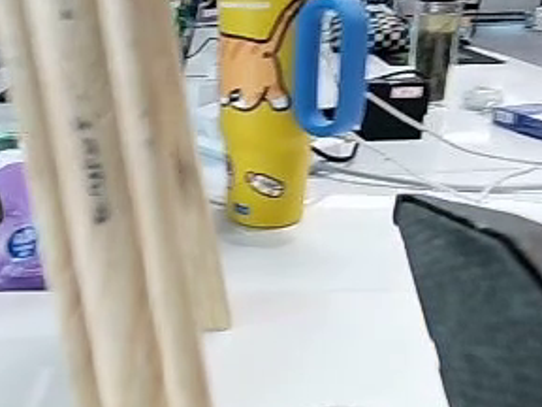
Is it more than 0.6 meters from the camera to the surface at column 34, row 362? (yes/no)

No

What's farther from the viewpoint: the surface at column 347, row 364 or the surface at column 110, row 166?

surface at column 347, row 364

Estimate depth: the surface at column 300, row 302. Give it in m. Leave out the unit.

0.373

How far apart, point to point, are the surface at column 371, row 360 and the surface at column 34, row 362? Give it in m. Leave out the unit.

0.180

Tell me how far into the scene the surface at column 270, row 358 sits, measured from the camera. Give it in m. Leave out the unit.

0.316

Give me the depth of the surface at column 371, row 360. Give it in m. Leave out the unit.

0.320

